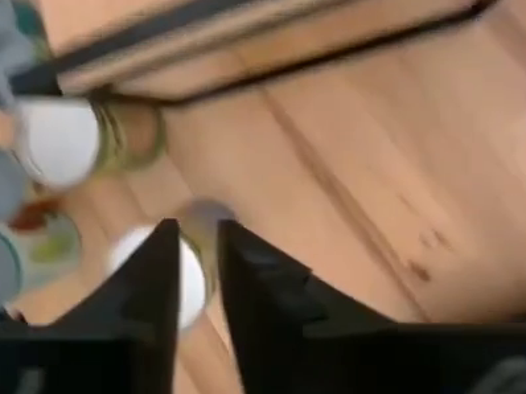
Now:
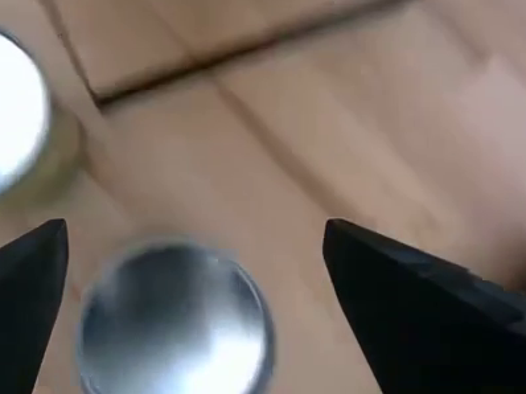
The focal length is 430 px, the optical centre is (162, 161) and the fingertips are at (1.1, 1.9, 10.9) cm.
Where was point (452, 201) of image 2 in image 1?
[472, 225]
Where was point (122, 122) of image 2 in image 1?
[189, 118]
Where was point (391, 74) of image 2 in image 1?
[436, 95]
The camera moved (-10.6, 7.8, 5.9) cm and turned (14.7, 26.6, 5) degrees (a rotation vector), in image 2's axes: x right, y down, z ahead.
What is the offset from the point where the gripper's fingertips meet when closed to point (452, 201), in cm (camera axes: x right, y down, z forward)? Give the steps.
Match in image 1: (472, 225)
Lens distortion: small
Without the rotation = (472, 225) rotated by (-14.7, -26.6, -5) degrees = (248, 306)
Shift in x = 248 - 452 = -204 px
Pixels from centre = 248 - 162 = 86 px
Depth = (focal length * move right - pixels from centre * move ahead) / shift = (430 * (-10.6) - 86 * 5.9) / (-204) = (-4558 - 507.4) / (-204) = -5065.4 / (-204) = 24.8 cm
Right of the camera ~ 16.9 cm
Down from the camera ~ 2.4 cm
From the fingertips = (right, down, depth) - fingertips = (16.9, 2.4, 24.8) - (1.1, 1.9, 10.9) = (15.8, 0.5, 13.9) cm
Between the fingers? no
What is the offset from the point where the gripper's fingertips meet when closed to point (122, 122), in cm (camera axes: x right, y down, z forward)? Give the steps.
Match in image 1: (189, 118)
Lens distortion: small
Without the rotation = (189, 118) rotated by (-14.7, -26.6, -5) degrees = (-21, 239)
Shift in x = -21 - 122 = -143 px
Pixels from centre = -21 - 162 = -183 px
Depth = (focal length * move right - pixels from centre * move ahead) / shift = (430 * (-10.6) - (-183) * 5.9) / (-143) = (-4558 - (-1079.7)) / (-143) = -3478.3 / (-143) = 24.3 cm
Right of the camera = (x - centre x) * depth / focal length = (122 - 162) * 24.3 / 430 = -2.3 cm
Down from the camera = (y - centre y) * depth / focal length = (122 - 161) * 24.3 / 430 = -2.2 cm
From the fingertips = (right, down, depth) - fingertips = (-2.3, -2.2, 24.3) - (1.1, 1.9, 10.9) = (-3.4, -4.1, 13.4) cm
Between the fingers? no
